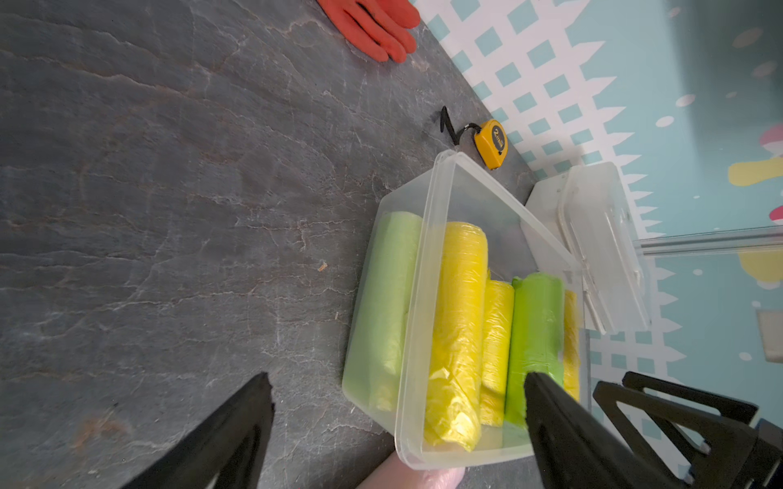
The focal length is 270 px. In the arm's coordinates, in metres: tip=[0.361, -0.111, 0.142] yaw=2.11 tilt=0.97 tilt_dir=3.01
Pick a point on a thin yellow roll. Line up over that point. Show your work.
Thin yellow roll: at (452, 423)
Going straight down, the gripper lands at: (269, 349)
Offset right in the picture ≈ 0.080 m
Offset up in the picture ≈ -0.037 m
Picture right, in the arm's axes = (cos(yaw), sin(yaw)) = (cos(2.11), sin(2.11)) = (-0.513, 0.858)
Picture up, in the arm's axes = (-sin(yaw), cos(yaw)) = (-0.858, -0.513)
Move = offset right × picture right + offset up × picture up = 0.080 × (-0.513, 0.858) + (-0.037) × (-0.858, -0.513) = (-0.009, 0.088) m
Target = tip + move = (0.361, -0.111) + (-0.009, 0.088) = (0.352, -0.023) m
Distance to move = √((-0.009)² + 0.088²) = 0.088 m
Lined up before the move (within 0.02 m)? 0.088 ≥ 0.02, so no
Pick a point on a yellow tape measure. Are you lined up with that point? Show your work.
Yellow tape measure: at (490, 139)
Going straight down, the gripper lands at: (269, 349)
Offset right in the picture ≈ 0.270 m
Offset up in the picture ≈ 0.244 m
Picture right, in the arm's axes = (cos(yaw), sin(yaw)) = (cos(2.11), sin(2.11)) = (-0.513, 0.858)
Picture up, in the arm's axes = (-sin(yaw), cos(yaw)) = (-0.858, -0.513)
Move = offset right × picture right + offset up × picture up = 0.270 × (-0.513, 0.858) + 0.244 × (-0.858, -0.513) = (-0.348, 0.106) m
Target = tip + move = (0.361, -0.111) + (-0.348, 0.106) = (0.013, -0.005) m
Distance to move = √((-0.348)² + 0.106²) = 0.364 m
Lined up (within 0.02 m)? 0.364 ≥ 0.02, so no
